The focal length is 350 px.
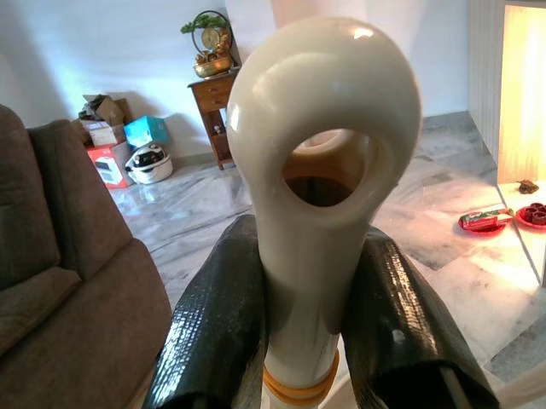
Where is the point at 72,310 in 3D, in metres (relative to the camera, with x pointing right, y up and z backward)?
(-0.467, -0.248, -0.798)

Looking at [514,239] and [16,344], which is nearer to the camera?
[16,344]

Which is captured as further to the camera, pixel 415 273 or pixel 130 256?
pixel 130 256

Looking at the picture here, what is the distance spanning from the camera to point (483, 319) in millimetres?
970

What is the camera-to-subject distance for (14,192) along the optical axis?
75.1cm

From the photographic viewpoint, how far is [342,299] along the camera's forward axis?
74 millimetres

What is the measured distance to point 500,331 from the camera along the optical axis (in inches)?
36.38

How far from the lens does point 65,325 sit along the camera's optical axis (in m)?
0.783

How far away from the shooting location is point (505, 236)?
4.053 ft

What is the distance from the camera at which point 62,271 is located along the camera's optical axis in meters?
0.806

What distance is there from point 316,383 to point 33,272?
35.04 inches

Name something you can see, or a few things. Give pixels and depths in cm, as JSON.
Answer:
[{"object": "brush handle", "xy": [319, 162], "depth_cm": 6.8}]

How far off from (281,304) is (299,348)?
0.061 feet

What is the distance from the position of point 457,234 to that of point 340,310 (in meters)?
1.414

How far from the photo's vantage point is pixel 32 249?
2.551 ft

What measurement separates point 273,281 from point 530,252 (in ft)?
4.459

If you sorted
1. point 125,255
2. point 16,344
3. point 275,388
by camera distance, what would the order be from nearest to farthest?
point 275,388, point 16,344, point 125,255

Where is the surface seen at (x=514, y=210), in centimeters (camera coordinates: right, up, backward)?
(90.0, -3.0, -130.8)
